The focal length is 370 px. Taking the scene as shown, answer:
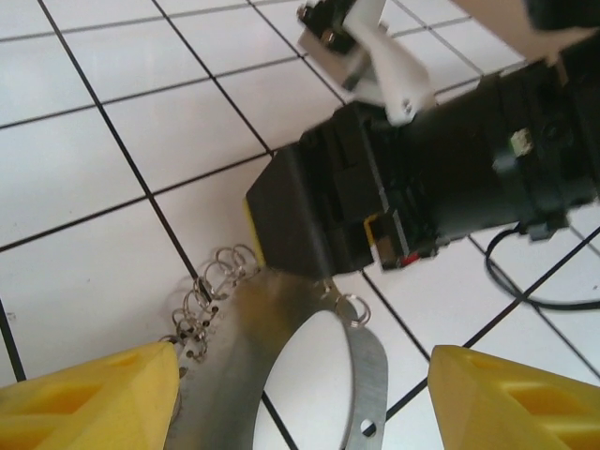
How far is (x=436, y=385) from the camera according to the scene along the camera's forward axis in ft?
0.297

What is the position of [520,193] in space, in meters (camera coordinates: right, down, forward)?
(0.076, -0.011, 0.125)

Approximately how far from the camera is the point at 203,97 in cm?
32.1

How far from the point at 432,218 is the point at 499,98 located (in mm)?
48

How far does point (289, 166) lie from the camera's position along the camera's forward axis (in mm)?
157

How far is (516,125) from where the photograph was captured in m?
0.120

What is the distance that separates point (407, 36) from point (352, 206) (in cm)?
39.8

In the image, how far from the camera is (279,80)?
354 mm

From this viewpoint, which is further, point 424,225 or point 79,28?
point 79,28

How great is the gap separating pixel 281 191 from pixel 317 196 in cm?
1.6

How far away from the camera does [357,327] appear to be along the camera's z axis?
0.236m

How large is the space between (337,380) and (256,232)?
10.4 cm

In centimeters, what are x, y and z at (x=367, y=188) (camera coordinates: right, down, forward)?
(2.5, -1.4, 13.2)

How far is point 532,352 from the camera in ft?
0.824

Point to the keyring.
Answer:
(200,297)

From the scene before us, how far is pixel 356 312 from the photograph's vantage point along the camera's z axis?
24.1 centimetres

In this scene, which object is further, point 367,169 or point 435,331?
point 435,331

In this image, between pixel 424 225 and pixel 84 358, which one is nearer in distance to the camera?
pixel 424 225
